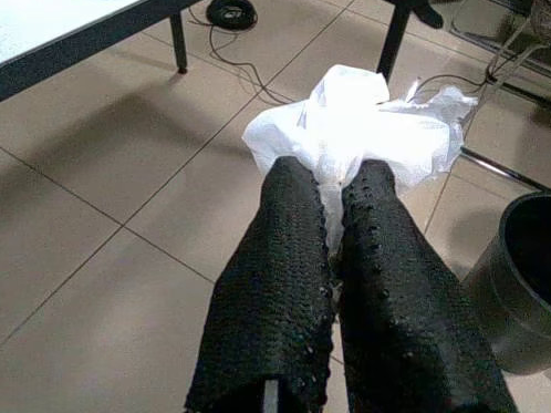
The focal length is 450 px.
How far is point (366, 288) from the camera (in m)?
0.061
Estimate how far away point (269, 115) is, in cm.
9.4
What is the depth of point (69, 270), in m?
0.827
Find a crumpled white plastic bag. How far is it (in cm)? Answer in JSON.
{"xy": [354, 130], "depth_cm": 8.9}
